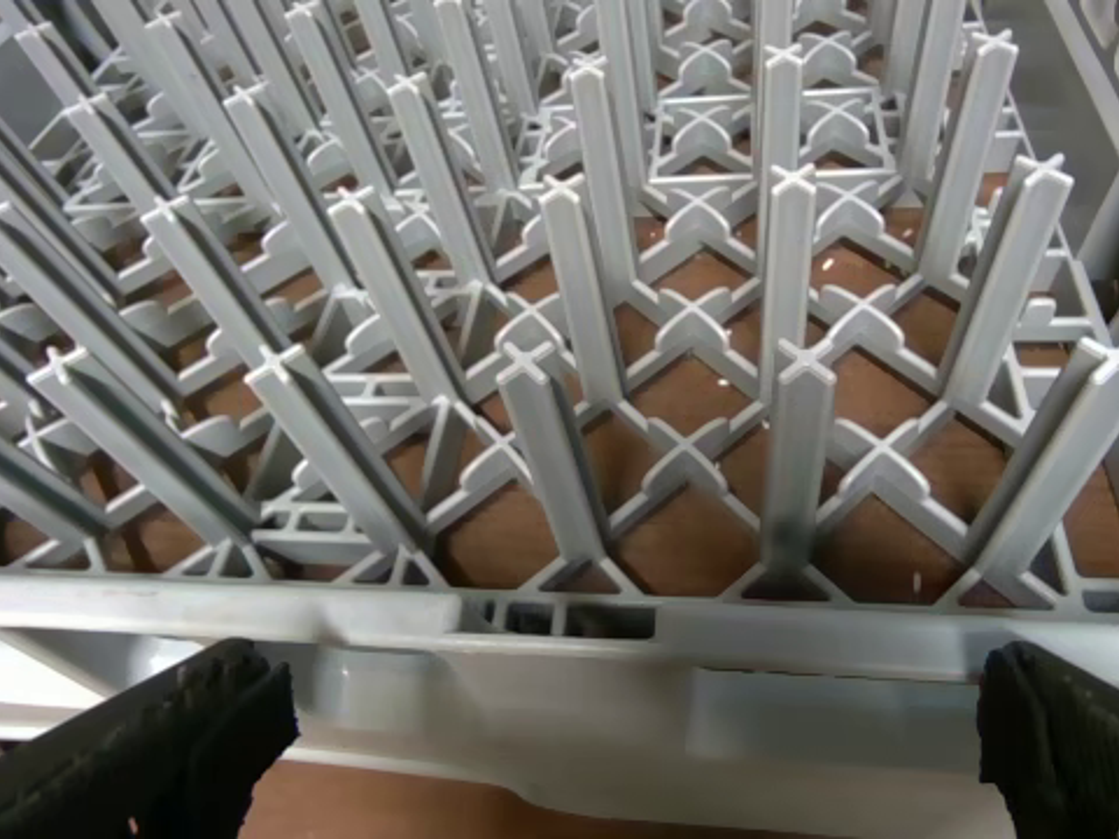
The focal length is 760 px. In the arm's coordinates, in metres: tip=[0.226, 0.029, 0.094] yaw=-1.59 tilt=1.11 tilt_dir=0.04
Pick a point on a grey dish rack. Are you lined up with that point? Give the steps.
Grey dish rack: at (635, 397)
Spot straight below the gripper: (630, 742)
Offset right in the image ≈ -0.004 m
Offset up in the image ≈ 0.125 m
Image right, in the arm's axes = (cos(yaw), sin(yaw)) = (cos(-1.59), sin(-1.59)) = (-0.019, -1.000)
Image up, in the arm's axes = (-sin(yaw), cos(yaw)) = (1.000, -0.019)
Move = offset right * image right + offset up * image up = -0.004 * (-0.019, -1.000) + 0.125 * (1.000, -0.019) = (0.125, 0.002) m
Goal = tip + move = (0.226, 0.029) + (0.125, 0.002) = (0.351, 0.031) m
Distance to move = sqrt(0.125^2 + 0.002^2) = 0.125 m
Lined up (within 0.02 m)? 0.125 >= 0.02, so no
